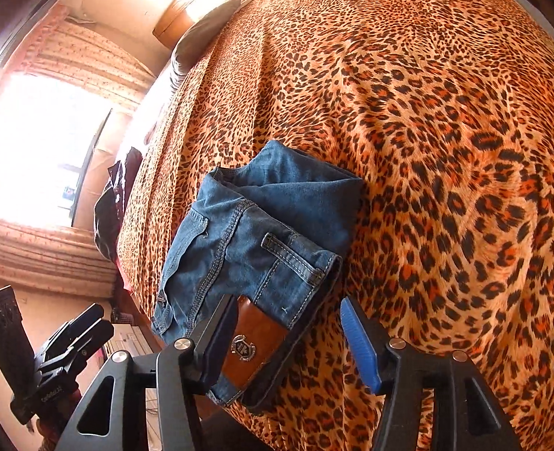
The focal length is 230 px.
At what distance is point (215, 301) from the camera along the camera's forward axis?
0.664 ft

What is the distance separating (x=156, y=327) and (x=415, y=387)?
302 mm

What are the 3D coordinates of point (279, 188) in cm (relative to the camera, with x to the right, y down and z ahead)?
(0.2, -3.3, 20.4)

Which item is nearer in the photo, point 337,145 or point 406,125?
point 406,125

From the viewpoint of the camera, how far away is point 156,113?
43.68 inches

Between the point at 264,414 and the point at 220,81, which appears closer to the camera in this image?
the point at 264,414

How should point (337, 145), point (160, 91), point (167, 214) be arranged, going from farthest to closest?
1. point (160, 91)
2. point (167, 214)
3. point (337, 145)

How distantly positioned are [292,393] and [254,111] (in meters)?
0.357

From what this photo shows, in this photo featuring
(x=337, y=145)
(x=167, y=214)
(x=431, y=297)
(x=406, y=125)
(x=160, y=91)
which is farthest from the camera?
(x=160, y=91)

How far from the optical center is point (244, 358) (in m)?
0.176

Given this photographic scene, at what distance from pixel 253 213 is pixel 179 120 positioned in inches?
17.58

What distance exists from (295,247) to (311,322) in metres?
0.072

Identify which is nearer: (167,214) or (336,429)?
(336,429)

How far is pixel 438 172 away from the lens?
15.1 cm

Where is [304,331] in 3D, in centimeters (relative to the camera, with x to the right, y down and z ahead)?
(2.2, 8.7, 17.2)

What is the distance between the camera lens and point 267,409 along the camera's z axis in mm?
188

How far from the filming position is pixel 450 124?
0.487 feet

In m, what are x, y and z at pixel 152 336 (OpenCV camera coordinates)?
(-1.094, 0.939, 1.583)

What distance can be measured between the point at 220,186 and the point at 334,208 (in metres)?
0.121

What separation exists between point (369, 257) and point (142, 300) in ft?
1.484

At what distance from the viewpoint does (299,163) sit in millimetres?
206

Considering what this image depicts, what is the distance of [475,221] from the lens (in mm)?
125

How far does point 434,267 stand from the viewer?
14.0cm
